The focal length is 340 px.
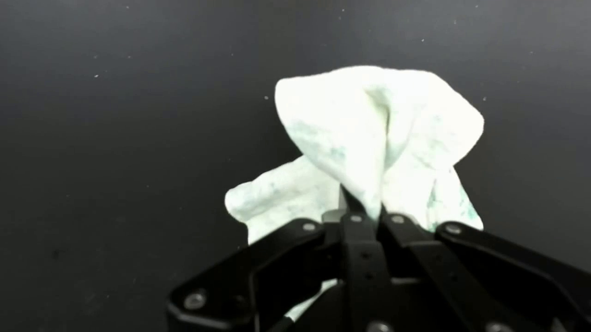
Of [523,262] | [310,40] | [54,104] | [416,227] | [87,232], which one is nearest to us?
[523,262]

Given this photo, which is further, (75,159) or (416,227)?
(75,159)

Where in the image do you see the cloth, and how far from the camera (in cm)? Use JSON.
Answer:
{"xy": [341, 120], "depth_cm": 15.2}

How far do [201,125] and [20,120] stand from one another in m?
0.136

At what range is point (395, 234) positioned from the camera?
11.7 centimetres

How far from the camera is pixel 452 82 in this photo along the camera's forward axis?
8.77 inches

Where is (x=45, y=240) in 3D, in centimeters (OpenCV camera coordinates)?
(-20.1, 5.8, 27.0)

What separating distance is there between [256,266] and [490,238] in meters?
0.080

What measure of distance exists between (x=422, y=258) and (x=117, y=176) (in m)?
0.232

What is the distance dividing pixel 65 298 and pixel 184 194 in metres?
0.141

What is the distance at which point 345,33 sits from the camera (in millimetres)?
221

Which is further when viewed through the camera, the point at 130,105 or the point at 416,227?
the point at 130,105

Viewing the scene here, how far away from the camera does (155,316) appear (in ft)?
0.257

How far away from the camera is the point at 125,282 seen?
0.895ft

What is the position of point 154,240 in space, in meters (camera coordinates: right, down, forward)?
(-0.111, 0.057, 0.263)

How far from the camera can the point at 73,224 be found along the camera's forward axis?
26.5cm

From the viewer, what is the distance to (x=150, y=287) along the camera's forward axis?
0.894 feet

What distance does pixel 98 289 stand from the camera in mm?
276
